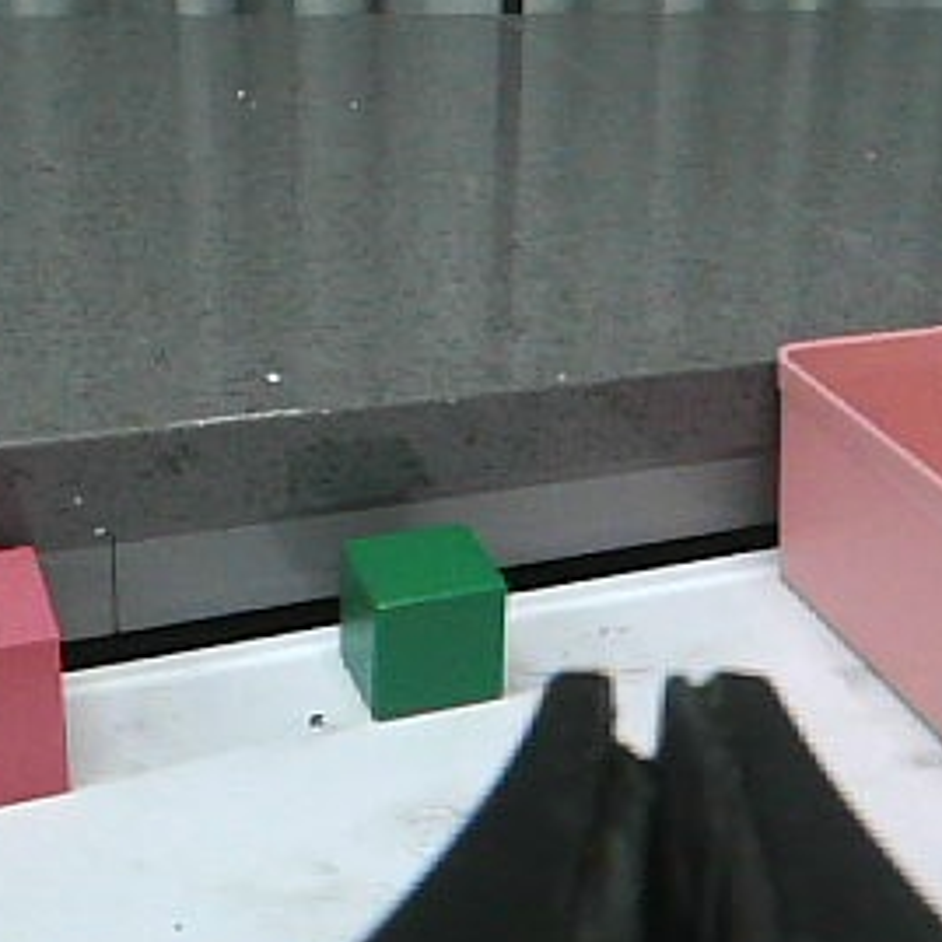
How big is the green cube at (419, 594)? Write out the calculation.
Physical span ~ 6.5 cm
Edges: (409, 530), (439, 706)
Span in the image = sqrt((439 - 409)**2 + (706 - 530)**2) = 179 px
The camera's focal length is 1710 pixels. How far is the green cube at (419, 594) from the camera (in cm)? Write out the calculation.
Distance = focal length * physical span / span in the image = 1710 * 6.5 / 179 = 62.1 cm
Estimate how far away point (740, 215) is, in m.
0.88
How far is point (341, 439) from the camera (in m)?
0.63
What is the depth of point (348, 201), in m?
0.84
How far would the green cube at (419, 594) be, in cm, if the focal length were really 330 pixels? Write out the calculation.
Distance = focal length * physical span / span in the image = 330 * 6.5 / 179 = 12.0 cm
